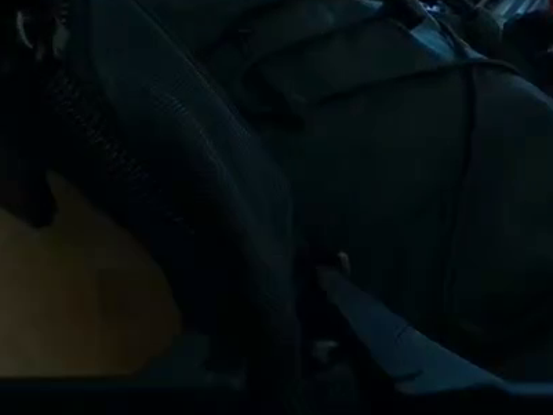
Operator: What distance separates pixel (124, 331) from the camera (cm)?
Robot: 18
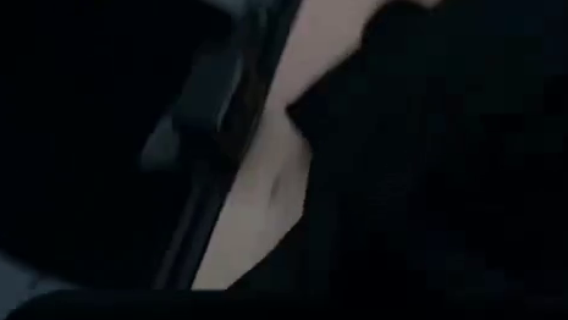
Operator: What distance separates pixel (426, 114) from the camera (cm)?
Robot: 13
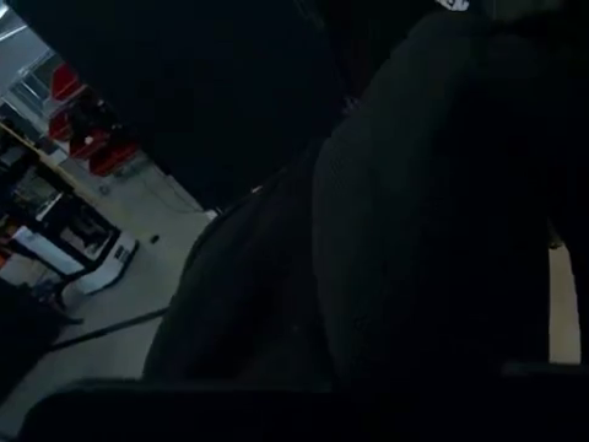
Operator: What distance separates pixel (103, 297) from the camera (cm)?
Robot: 357
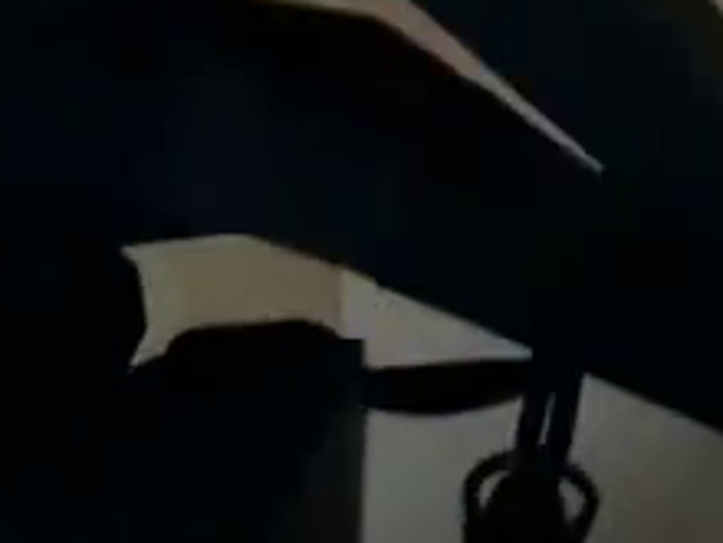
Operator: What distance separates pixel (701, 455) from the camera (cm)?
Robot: 19
